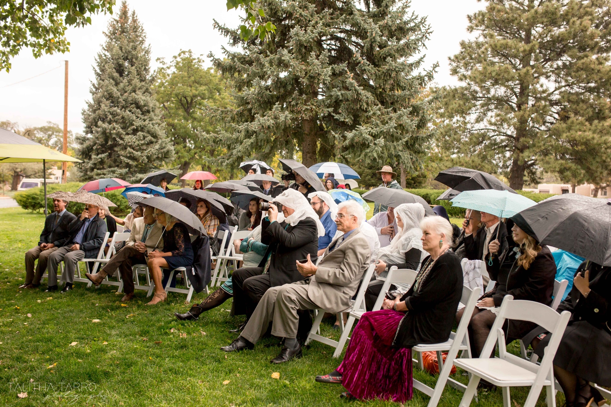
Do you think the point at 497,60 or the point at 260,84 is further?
the point at 497,60

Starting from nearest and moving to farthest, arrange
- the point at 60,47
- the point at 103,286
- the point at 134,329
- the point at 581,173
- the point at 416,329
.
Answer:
the point at 416,329
the point at 134,329
the point at 103,286
the point at 60,47
the point at 581,173

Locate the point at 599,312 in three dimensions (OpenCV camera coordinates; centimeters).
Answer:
(203, 75, 295)

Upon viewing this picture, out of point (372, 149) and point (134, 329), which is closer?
point (134, 329)

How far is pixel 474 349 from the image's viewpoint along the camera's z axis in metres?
3.73

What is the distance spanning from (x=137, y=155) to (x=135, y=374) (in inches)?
827

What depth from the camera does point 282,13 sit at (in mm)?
15938

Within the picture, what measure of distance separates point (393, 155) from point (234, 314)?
40.1 ft

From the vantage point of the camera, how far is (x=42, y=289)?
687 cm

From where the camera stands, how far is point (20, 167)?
5638 cm

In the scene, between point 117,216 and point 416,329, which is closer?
point 416,329

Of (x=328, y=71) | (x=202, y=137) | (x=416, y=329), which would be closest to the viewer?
(x=416, y=329)

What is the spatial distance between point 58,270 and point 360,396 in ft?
20.3

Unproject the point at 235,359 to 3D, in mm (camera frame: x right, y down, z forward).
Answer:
(-680, 1525, 4168)

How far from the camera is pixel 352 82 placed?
606 inches

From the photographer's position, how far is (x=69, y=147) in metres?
64.5

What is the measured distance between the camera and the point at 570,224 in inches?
115

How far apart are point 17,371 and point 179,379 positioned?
1.48 metres

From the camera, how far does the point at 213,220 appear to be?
698cm

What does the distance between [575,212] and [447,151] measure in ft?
82.0

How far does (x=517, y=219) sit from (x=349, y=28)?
593 inches

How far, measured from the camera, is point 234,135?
56.1 feet

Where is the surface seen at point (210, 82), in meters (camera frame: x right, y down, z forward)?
(-7.29, -9.33, 32.97)
